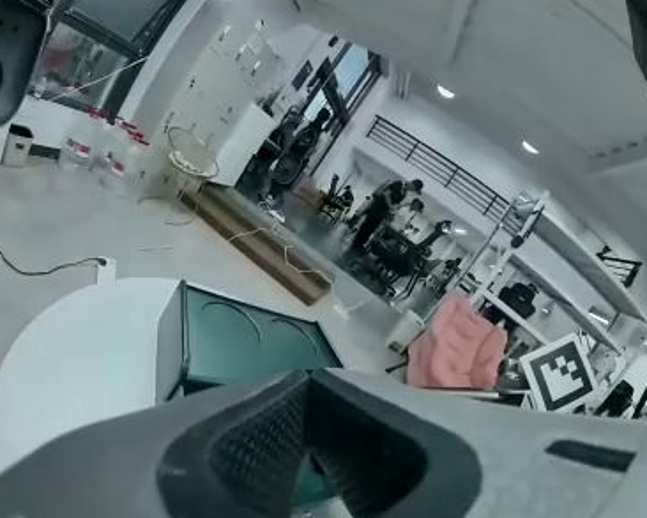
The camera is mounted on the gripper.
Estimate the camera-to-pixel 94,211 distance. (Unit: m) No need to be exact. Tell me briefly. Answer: Somewhere near 1.4 meters.
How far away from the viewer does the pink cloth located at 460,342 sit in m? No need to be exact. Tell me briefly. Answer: About 2.0 meters from the camera.
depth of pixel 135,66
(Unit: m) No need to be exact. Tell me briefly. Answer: About 1.8 meters.
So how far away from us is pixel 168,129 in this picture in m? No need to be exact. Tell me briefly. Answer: The depth is 1.9 meters.
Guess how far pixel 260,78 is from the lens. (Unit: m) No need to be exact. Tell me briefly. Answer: Maybe 2.4 meters.
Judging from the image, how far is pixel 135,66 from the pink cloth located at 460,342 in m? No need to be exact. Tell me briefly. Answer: The distance is about 3.8 meters.
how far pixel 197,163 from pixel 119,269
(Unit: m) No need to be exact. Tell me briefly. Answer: Estimated: 1.6 meters.
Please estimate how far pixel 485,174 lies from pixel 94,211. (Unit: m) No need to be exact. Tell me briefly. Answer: My estimate is 8.1 meters.
